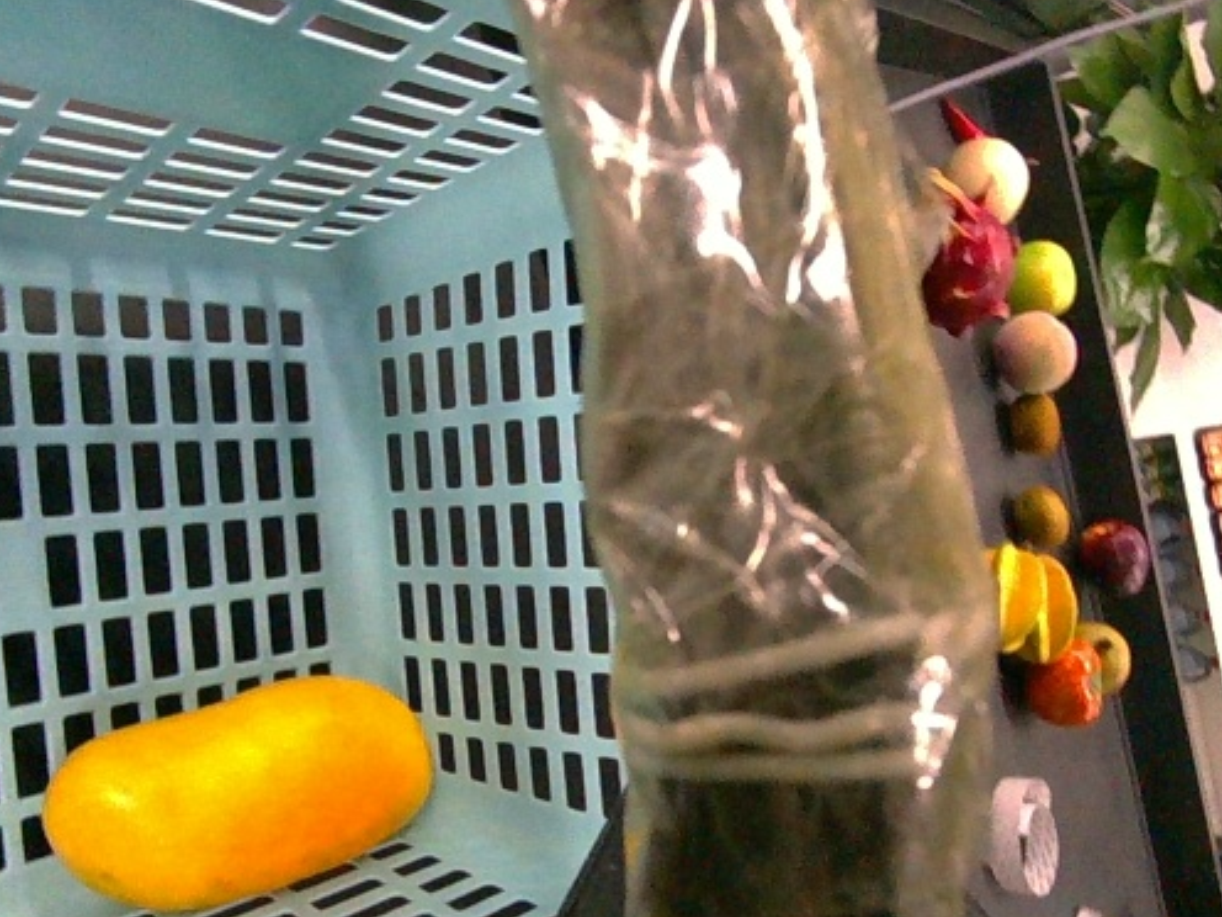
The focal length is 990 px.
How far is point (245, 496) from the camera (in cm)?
33.2
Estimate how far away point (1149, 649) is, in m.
1.209
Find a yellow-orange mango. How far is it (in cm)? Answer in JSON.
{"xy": [237, 787], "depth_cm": 28.2}
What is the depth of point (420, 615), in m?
0.352
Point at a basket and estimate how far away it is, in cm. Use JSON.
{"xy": [97, 415], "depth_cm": 29.9}
